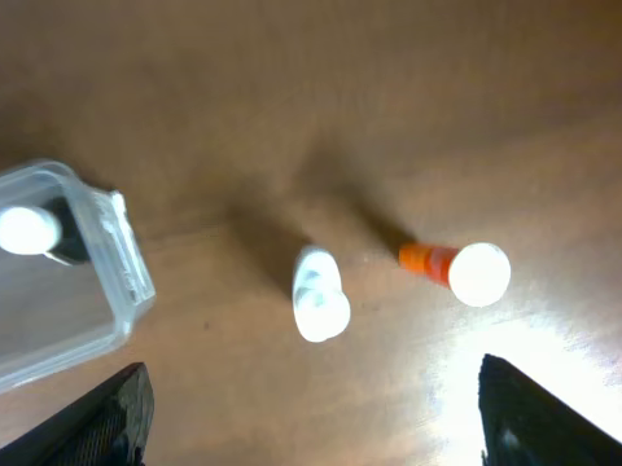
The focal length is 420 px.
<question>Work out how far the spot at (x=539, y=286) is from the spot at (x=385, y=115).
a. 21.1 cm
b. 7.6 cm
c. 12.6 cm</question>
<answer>a</answer>
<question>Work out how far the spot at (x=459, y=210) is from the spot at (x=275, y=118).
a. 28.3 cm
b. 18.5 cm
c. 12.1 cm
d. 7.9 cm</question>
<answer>b</answer>
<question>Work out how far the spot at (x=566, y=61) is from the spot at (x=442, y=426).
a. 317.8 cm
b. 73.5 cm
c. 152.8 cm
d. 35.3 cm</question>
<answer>d</answer>
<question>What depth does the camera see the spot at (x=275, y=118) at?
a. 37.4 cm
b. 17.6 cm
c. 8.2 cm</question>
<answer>a</answer>
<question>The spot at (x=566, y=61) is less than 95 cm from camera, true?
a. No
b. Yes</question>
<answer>b</answer>
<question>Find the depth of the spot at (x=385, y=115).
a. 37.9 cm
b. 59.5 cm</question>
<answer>a</answer>
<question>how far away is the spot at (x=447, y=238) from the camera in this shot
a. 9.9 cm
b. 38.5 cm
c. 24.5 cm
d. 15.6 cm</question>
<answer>b</answer>
